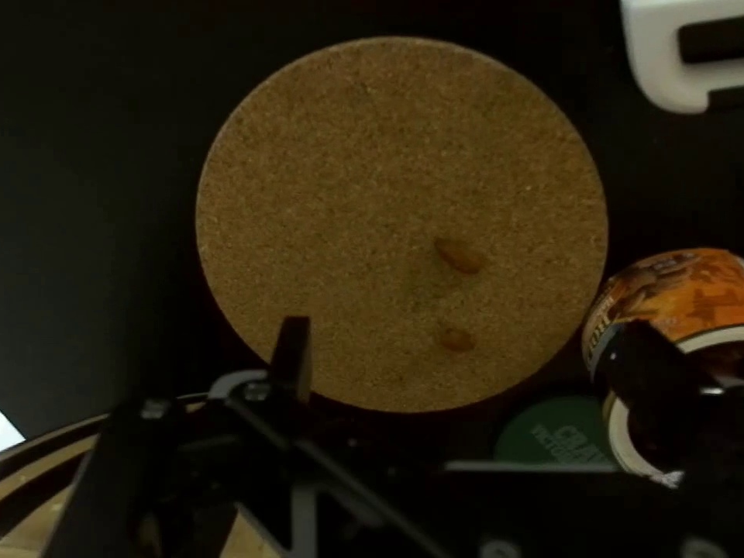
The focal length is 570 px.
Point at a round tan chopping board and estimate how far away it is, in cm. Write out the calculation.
Location: (397, 146)
Edges: (232, 114), (572, 332)
Apparent size = √((572 - 232)² + (332 - 114)²) = 404 px
True size ≈ 17.5 cm
Distance from the camera = focal length · true size / apparent size = 570 · 17.5 / 404 = 24.7 cm
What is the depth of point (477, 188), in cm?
23.0
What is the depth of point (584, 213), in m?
0.229
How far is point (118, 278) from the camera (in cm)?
28.9
